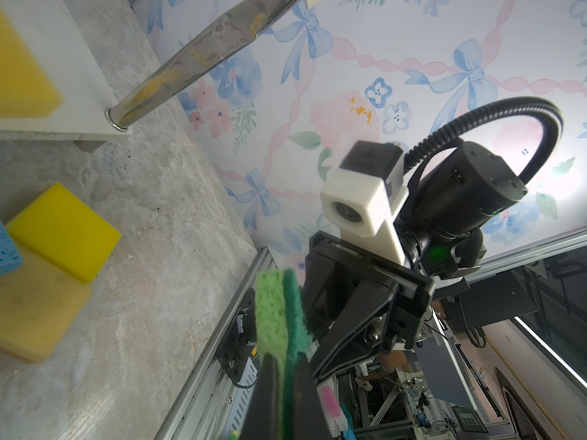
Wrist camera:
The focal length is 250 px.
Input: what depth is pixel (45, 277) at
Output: 22.1 centimeters
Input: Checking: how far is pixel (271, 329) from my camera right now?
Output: 9.6 centimeters
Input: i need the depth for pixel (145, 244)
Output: 36.5 centimeters
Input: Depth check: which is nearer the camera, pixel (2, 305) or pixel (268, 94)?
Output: pixel (2, 305)
